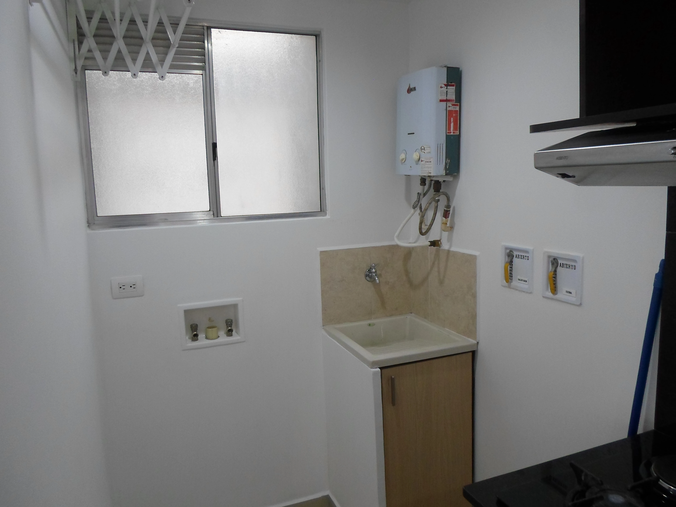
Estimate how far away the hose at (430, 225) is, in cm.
204.7
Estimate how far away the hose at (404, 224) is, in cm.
204.3
